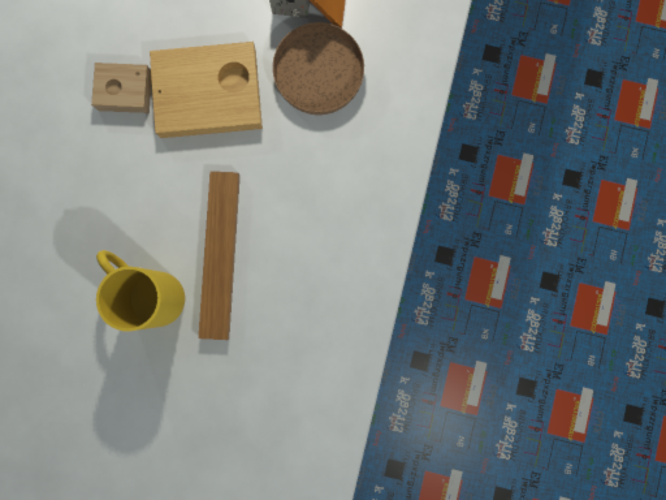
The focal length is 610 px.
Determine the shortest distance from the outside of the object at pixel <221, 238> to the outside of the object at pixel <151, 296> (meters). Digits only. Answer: 0.02
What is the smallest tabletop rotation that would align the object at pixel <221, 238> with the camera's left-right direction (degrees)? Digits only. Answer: 87
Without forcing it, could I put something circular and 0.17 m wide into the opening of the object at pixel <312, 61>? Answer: no
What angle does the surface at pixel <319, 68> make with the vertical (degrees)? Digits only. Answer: 90
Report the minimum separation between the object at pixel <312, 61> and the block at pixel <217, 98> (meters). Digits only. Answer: 0.02
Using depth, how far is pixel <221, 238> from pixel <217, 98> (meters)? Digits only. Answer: 0.17
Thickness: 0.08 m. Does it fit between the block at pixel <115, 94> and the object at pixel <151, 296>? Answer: yes
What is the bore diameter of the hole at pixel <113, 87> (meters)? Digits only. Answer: 0.02
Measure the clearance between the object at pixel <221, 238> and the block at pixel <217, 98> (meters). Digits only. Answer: 0.05
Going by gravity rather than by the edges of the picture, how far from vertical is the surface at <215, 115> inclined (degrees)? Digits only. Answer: 90
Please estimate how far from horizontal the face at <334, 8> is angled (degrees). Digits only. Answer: 62
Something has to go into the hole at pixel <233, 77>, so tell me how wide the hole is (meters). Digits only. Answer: 0.04
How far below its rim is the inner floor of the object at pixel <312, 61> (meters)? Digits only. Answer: 0.02
